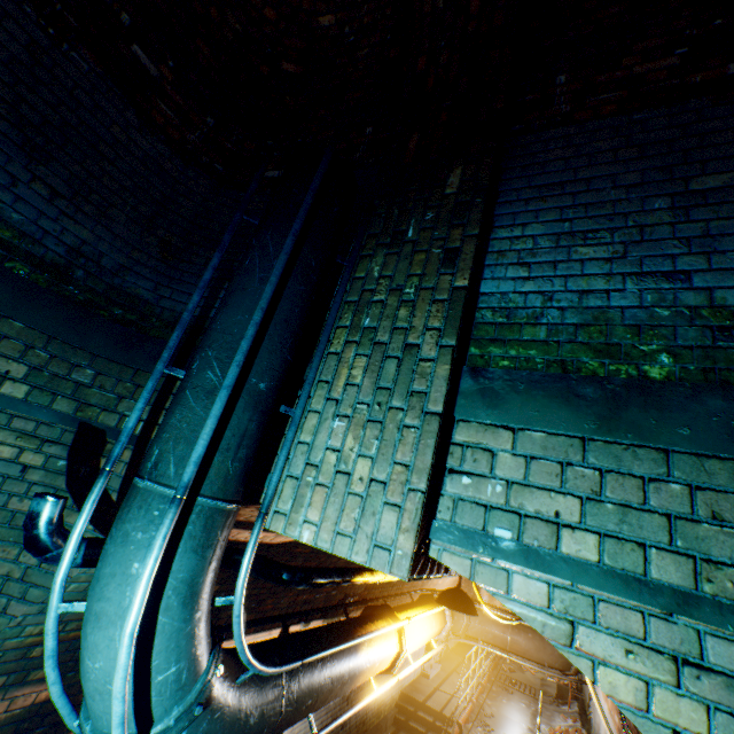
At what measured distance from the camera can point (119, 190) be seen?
2871mm

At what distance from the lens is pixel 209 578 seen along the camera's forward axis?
156 cm

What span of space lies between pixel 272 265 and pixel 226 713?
2.14m

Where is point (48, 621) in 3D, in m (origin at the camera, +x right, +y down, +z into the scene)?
(-1.27, 1.01, 1.46)

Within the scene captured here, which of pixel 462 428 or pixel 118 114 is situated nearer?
pixel 462 428

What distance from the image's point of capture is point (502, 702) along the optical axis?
43.6 ft

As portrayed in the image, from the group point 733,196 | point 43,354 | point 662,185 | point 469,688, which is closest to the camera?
point 733,196

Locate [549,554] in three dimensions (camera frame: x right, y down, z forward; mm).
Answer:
(675, 692, 1354)

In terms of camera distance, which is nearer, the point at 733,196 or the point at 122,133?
the point at 733,196

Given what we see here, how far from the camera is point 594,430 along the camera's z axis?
4.83 ft

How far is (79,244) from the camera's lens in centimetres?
267

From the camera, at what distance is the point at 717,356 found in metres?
1.43

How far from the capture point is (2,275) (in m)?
2.32

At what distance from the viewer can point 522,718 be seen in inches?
490

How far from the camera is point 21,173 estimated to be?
7.78ft

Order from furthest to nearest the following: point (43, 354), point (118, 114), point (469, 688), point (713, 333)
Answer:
point (469, 688), point (118, 114), point (43, 354), point (713, 333)

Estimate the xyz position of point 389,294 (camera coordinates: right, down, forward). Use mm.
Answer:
(128, -415, 2094)

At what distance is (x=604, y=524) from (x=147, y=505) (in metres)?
1.75

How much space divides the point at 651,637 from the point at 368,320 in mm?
1698

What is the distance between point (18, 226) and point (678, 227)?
149 inches

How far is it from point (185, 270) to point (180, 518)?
232 centimetres

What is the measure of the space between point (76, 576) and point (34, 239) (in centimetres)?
222

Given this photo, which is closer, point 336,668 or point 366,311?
point 366,311
